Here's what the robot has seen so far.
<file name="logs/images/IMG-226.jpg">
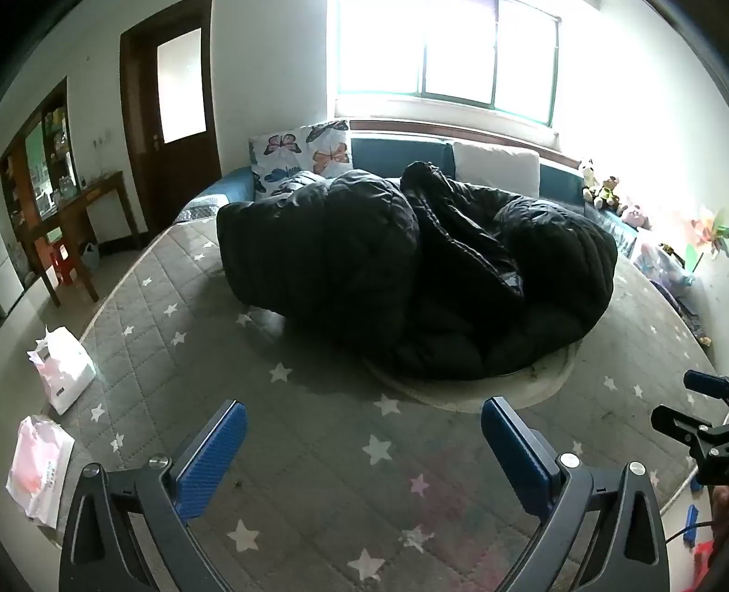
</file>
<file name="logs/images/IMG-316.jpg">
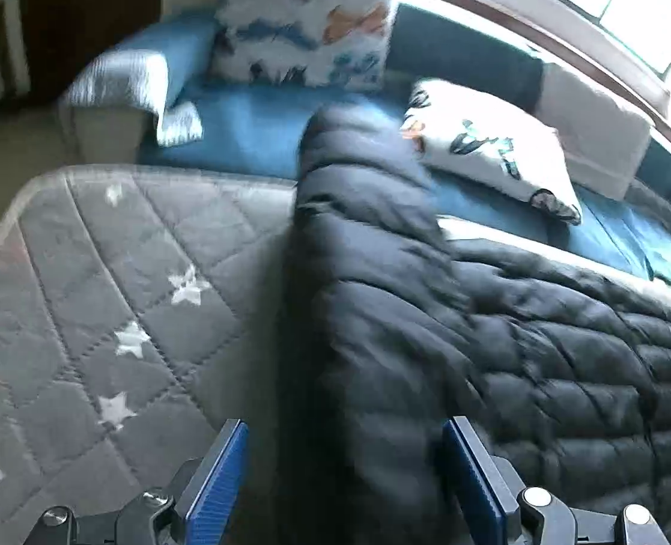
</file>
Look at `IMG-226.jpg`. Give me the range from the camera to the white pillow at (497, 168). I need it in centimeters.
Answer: ~155.8 cm
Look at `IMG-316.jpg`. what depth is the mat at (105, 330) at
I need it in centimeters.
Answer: ~19.4 cm
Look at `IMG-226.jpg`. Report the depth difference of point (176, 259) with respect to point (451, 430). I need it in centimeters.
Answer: ~23.8 cm
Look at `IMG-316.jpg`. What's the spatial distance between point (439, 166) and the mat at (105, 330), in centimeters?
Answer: ~90.5 cm
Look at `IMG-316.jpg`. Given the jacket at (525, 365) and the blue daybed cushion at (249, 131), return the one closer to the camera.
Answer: the jacket
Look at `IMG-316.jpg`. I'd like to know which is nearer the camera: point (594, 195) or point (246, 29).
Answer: point (246, 29)
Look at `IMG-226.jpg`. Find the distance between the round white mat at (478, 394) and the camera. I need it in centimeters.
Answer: ~26.4 cm
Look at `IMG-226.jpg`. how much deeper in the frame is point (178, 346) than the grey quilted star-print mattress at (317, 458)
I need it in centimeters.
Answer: ~9.3 cm
